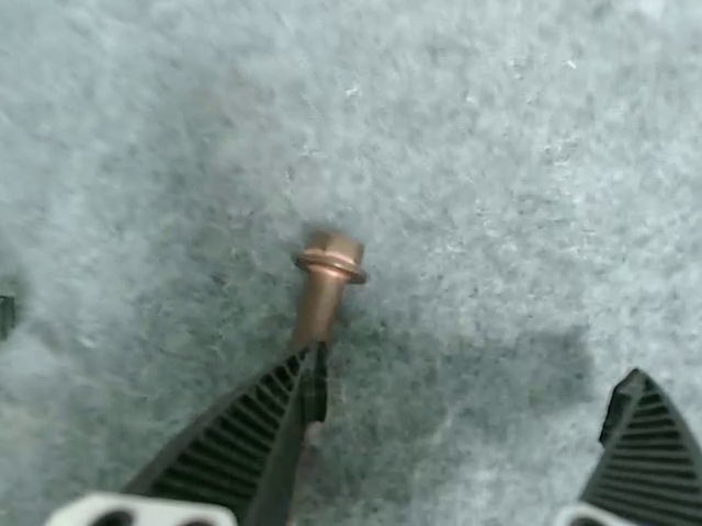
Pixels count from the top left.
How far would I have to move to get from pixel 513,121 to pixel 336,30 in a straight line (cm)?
6.6 cm or so.

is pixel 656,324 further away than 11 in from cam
nope

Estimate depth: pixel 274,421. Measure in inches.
Somewhere near 3.8 in.

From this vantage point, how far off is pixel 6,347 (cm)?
It's roughly 13.8 cm from the lens.

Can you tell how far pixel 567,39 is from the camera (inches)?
Somewhere near 6.2 in.

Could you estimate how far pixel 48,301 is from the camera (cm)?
Depth: 14.2 cm.

